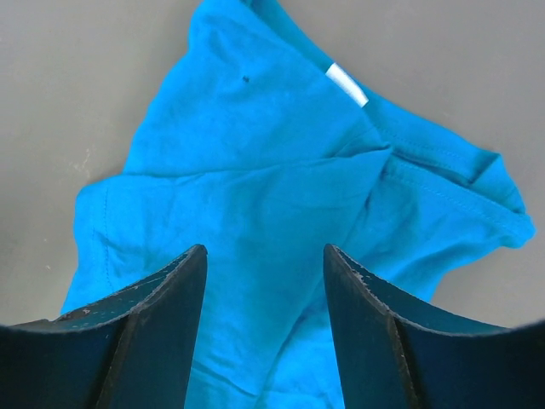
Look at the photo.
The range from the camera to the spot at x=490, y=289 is nineteen centimetres.
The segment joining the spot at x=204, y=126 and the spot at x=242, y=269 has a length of seven centimetres.
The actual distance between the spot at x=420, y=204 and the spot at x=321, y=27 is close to eleven centimetres.
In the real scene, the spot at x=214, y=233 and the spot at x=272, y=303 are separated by four centimetres, point to point.
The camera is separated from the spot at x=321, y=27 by eighteen centimetres.
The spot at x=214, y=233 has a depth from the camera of sixteen centimetres.
